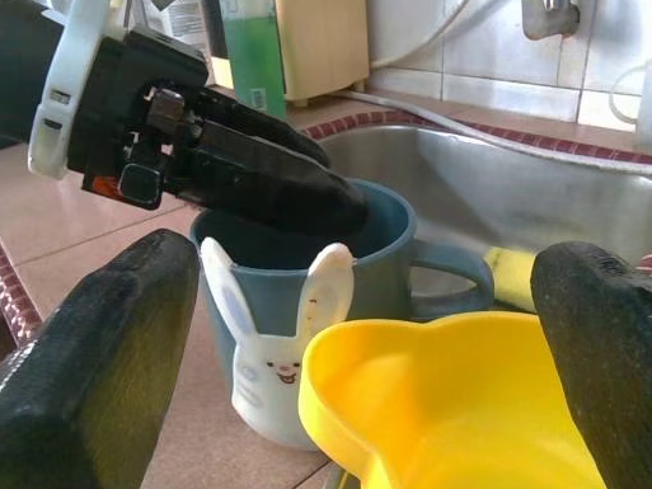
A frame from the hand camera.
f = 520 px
what depth is the point at (506, 271) at
Report lengths in m. Round it. Return JSON.
=> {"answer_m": 0.55}
what depth is the point at (370, 407) at
Report lengths in m. Round it. Return JSON.
=> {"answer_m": 0.16}
what depth is the point at (623, 135) at
Report lengths in m. Round it. Return JSON.
=> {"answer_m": 0.52}
what depth is the point at (601, 413) at
Report lengths in m. Round it. Return JSON.
=> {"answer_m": 0.08}
